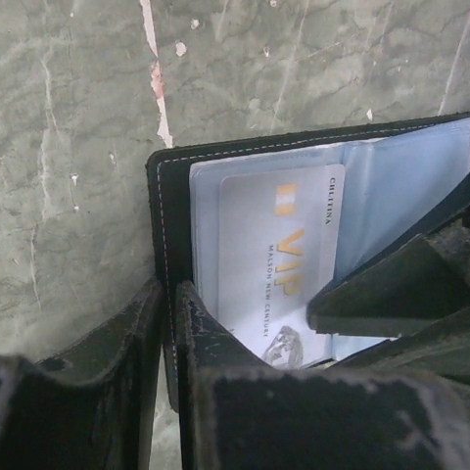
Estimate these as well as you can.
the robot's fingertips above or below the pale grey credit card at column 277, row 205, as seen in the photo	below
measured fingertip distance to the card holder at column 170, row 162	44 millimetres
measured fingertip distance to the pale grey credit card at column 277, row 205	48 millimetres
